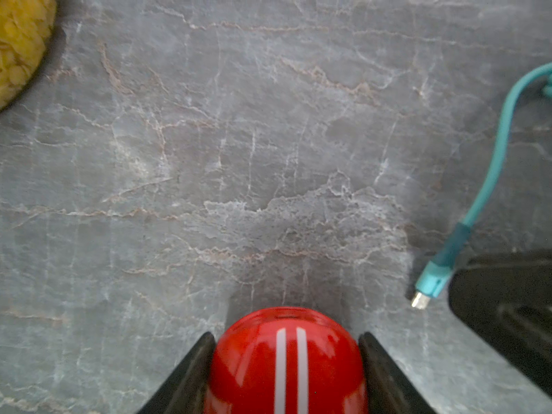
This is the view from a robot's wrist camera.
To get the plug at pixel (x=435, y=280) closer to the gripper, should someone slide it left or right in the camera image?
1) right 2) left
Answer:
2
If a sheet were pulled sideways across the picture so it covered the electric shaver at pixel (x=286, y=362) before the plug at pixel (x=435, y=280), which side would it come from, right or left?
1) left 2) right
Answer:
1
